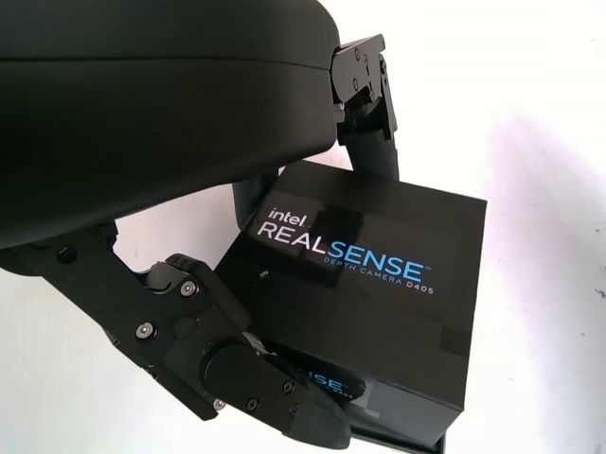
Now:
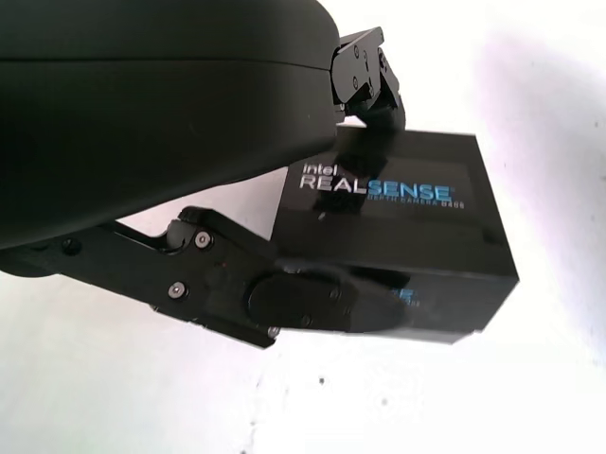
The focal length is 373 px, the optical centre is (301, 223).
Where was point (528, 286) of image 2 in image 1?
[507, 401]
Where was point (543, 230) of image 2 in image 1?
[530, 338]
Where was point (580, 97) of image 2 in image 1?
[584, 200]
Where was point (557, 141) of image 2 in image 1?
[556, 242]
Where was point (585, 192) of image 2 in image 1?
[579, 304]
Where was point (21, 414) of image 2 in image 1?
out of view
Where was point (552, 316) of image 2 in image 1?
[529, 442]
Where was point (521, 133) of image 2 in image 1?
[520, 226]
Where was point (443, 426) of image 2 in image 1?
out of view
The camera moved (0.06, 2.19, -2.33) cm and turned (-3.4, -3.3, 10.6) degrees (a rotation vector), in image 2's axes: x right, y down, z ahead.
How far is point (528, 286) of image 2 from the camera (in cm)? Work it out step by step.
Same point in image 1: (507, 401)
Lens distortion: small
With the camera's turn undone = (507, 401) rotated by (3.4, 3.3, -10.6) degrees = (559, 338)
Parallax in y = 338 - 286 = 52 px
Pixels from centre = 338 - 223 = 115 px
Depth = (focal length × move down - pixels from centre × move ahead) / parallax = (373 × 2.19 - 115 × (-2.33)) / 52 = (816.87 - (-267.95)) / 52 = 1084.82 / 52 = 20.9 cm
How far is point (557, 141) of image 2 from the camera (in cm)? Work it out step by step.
Same point in image 1: (556, 242)
Lens distortion: small
With the camera's turn undone = (556, 242) rotated by (3.4, 3.3, -10.6) degrees = (586, 169)
Parallax in x = 586 - 557 = 29 px
Pixels from centre = 586 - 301 = 285 px
Depth = (focal length × move right - pixels from centre × move ahead) / parallax = (373 × 0.06 - 285 × (-2.33)) / 29 = (22.38 - (-664.05)) / 29 = 686.43 / 29 = 23.7 cm
